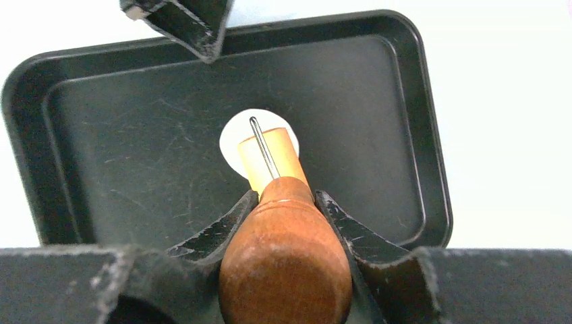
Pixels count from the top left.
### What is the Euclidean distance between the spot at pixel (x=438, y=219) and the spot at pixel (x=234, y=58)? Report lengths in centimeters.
25.0 cm

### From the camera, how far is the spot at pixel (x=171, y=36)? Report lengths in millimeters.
199 mm

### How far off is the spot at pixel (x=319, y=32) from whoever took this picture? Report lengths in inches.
10.3 in

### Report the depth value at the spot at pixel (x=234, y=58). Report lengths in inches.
10.2 in

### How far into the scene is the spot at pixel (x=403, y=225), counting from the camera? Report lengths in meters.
0.297 m

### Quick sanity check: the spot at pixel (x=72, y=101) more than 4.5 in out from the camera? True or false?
True

